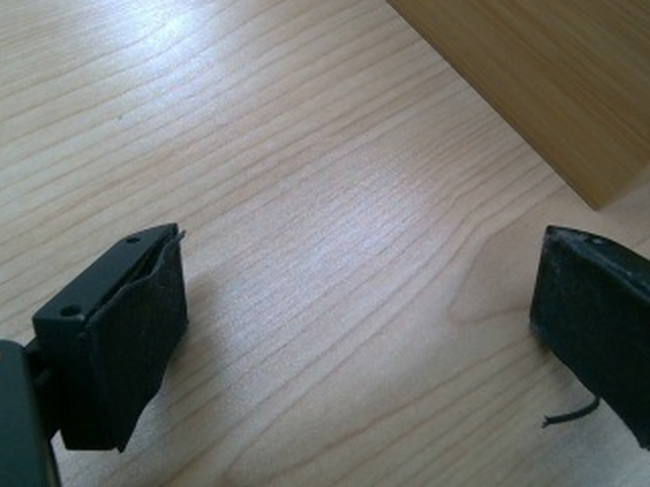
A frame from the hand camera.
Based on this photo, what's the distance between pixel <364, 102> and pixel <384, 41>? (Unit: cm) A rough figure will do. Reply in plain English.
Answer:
Between pixel <364, 102> and pixel <384, 41>, the distance is 3 cm.
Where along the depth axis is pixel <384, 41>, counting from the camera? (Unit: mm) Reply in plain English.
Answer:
The z-distance from the camera to pixel <384, 41> is 144 mm.
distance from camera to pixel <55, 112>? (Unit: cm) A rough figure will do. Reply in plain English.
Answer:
Pixel <55, 112> appears at a camera distance of 13 cm.
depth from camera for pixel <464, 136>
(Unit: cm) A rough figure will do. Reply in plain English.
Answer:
Pixel <464, 136> appears at a camera distance of 13 cm.
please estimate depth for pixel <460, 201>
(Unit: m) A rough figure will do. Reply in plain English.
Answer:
The estimated depth of pixel <460, 201> from the camera is 0.12 m.
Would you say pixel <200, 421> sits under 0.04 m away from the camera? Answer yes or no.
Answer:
no
